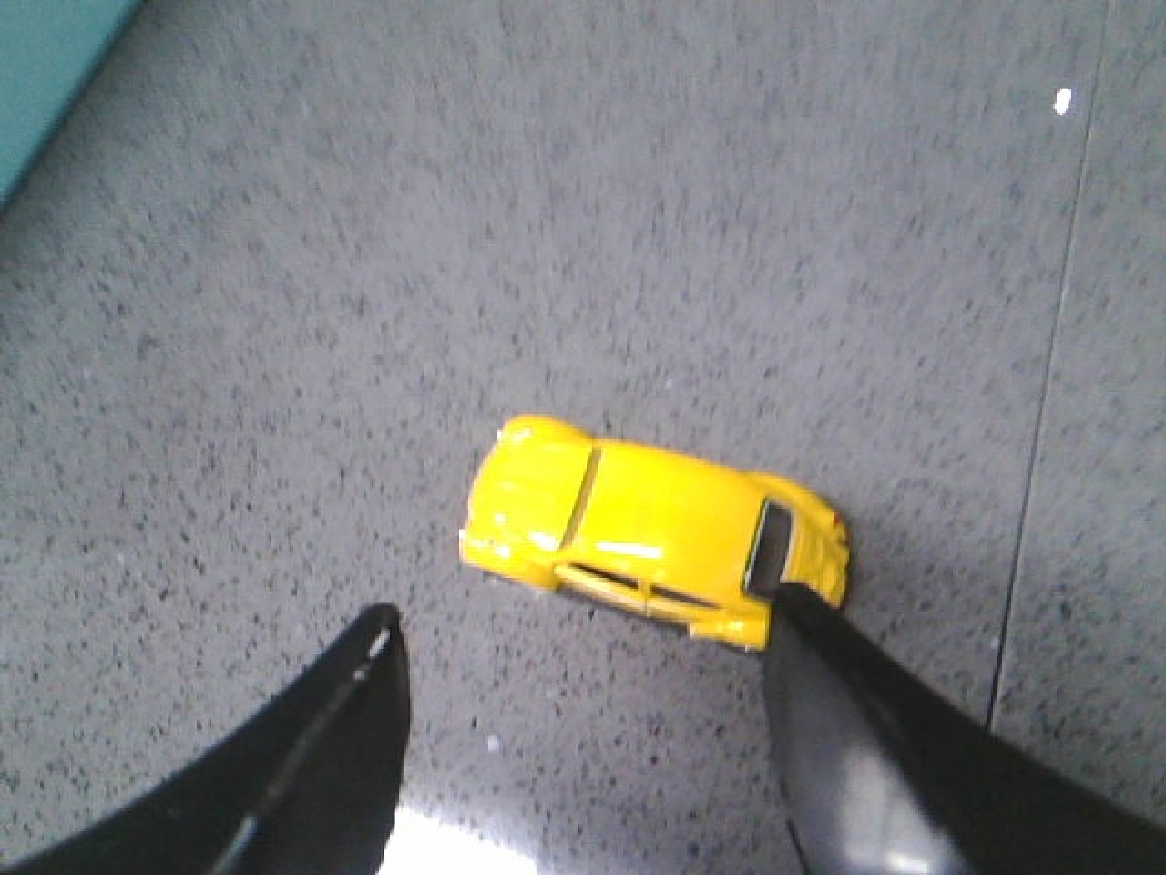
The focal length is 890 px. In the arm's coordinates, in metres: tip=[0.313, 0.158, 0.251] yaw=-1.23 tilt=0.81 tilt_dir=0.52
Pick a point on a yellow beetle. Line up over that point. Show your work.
Yellow beetle: pixel (665, 536)
Where the gripper would land: (696, 747)
Gap right in the picture ≈ 0.000 m
Gap up in the picture ≈ 0.045 m
Picture right, in the arm's axes = (cos(yaw), sin(yaw)) = (cos(-1.23), sin(-1.23)) = (0.334, -0.942)
Picture up, in the arm's axes = (-sin(yaw), cos(yaw)) = (0.942, 0.334)
Move = gap right * picture right + gap up * picture up = 0.000 * (0.334, -0.942) + 0.045 * (0.942, 0.334) = (0.042, 0.015) m
Target = tip + move = (0.313, 0.158) + (0.042, 0.015) = (0.355, 0.173) m
Length of the move = sqrt(0.042^2 + 0.015^2) = 0.045 m
Lined up before moving (within 0.02 m)? 0.045 >= 0.02, so no
